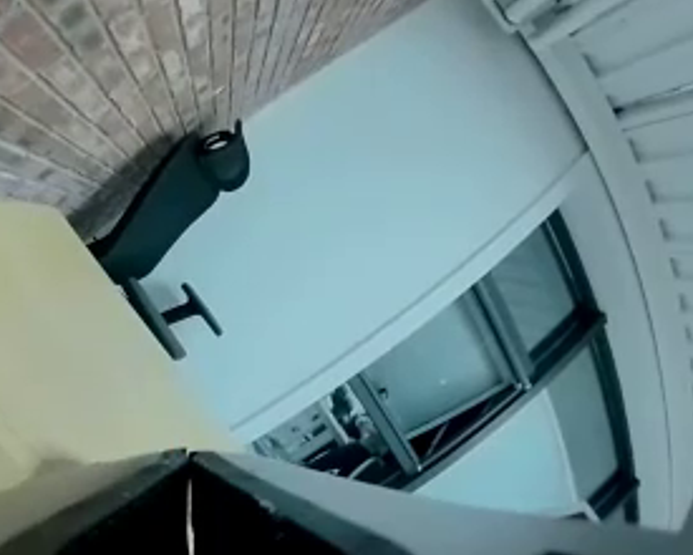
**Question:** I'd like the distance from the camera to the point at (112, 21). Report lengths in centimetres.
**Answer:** 38.3 cm

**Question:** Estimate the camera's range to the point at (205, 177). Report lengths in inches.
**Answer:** 44.8 in

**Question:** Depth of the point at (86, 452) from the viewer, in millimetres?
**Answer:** 200 mm

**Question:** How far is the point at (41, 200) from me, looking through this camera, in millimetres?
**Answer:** 676 mm

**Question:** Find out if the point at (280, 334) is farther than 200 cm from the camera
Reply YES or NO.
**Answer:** NO

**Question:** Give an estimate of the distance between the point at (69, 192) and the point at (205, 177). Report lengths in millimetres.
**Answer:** 460 mm

